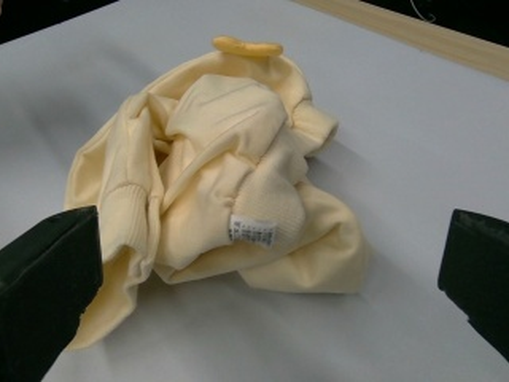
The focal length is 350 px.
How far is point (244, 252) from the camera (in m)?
0.18
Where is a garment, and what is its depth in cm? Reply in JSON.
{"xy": [190, 171], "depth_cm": 15.6}
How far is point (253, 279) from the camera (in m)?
0.19
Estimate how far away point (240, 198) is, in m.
0.14
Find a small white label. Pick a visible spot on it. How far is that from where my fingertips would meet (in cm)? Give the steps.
Where the fingertips would meet: at (262, 211), depth ≈ 11.2 cm
Small white label: at (253, 231), depth ≈ 13.5 cm
Forward = object depth − fingertip depth = 13.5 − 11.2 = 2.3 cm
Right of the fingertips ≈ -0.2 cm
Down from the fingertips ≈ 0.9 cm
Straight-line distance = √(forward² + right² + down²) = √(2.3² + (-0.2)² + 0.9²) = 2.5 cm
